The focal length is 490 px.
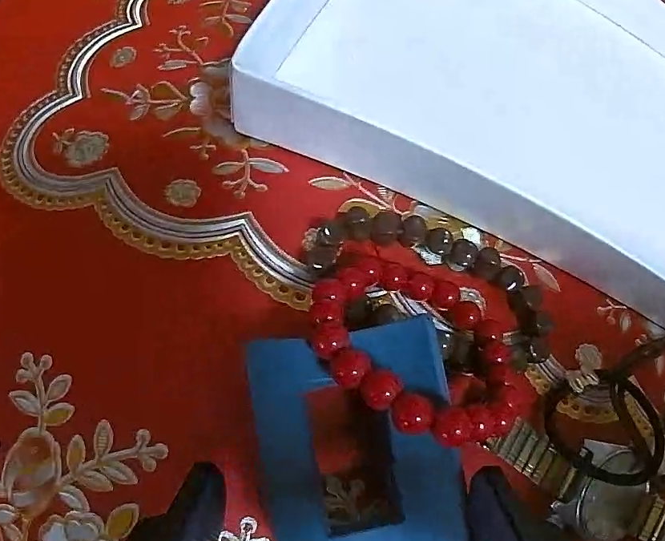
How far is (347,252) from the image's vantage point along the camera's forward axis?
0.16 m

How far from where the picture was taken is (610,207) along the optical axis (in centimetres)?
18.2

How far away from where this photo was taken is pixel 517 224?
0.511 feet

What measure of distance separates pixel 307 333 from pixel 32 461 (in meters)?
0.10

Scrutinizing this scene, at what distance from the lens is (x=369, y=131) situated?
0.14m

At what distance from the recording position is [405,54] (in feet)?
0.64

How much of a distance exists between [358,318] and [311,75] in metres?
0.10

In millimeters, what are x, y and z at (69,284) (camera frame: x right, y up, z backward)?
(-84, -2, -143)

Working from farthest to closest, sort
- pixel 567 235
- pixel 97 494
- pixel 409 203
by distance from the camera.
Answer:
pixel 409 203 > pixel 567 235 > pixel 97 494

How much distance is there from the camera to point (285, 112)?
0.492 feet

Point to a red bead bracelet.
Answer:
[416,354]

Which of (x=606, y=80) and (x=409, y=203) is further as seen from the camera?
(x=606, y=80)

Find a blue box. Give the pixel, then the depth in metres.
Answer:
(360,450), 0.137 metres

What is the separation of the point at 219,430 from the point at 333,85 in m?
0.13

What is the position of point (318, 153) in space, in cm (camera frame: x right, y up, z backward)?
(-0.5, 4.0, -16.5)

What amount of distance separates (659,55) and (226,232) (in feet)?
0.95

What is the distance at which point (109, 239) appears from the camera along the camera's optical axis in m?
0.15

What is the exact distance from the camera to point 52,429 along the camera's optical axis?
12.6 centimetres

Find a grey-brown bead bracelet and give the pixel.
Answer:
[480,266]

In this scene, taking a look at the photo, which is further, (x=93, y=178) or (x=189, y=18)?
(x=189, y=18)
